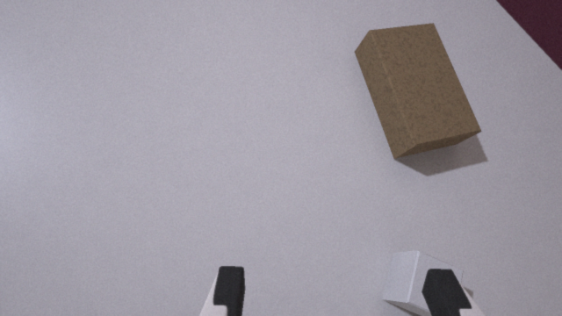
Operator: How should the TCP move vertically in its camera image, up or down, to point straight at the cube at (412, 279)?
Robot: down
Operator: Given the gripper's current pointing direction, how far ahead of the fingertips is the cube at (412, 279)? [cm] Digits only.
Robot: 4.2
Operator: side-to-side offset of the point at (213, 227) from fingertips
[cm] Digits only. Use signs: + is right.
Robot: -5.1
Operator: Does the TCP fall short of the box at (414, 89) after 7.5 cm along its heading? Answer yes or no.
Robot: Yes.
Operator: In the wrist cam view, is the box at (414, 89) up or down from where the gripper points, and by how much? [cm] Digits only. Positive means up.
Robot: 2.3
